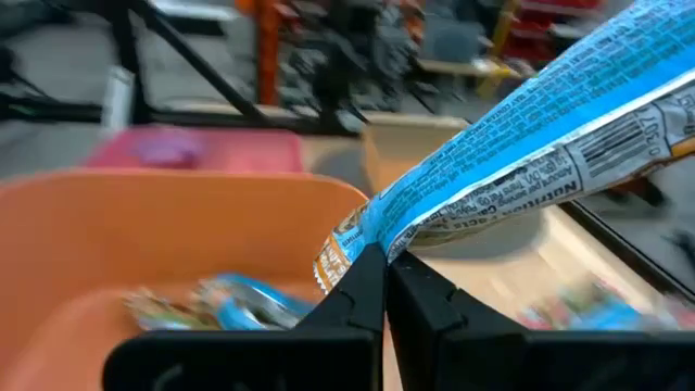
Report the depth value at the bar at [521, 179]. Use metres. Leave out the unit.
0.084
Judge whether the point at [442, 71] lies more than 3 metres away from the camera.
no
Check whether the distance from the camera to the point at [664, 300] exceeds 0.19 metres.
yes
Can you tell how far the point at [285, 301] is from the camera in metres? Leave out the unit.
0.309
how far is it the point at [260, 143] to the bar at [521, 179]
Use metres. Leave out the unit.
0.501
How much farther off is the point at [439, 50] than the point at [260, 143] in metres? Leave out the unit.
1.632
Depth reading at the point at [90, 313] in metres? Leave out the unit.
0.296
Give the depth of the point at [263, 34] relative to the camera. Use metres. Leave out the unit.
2.125
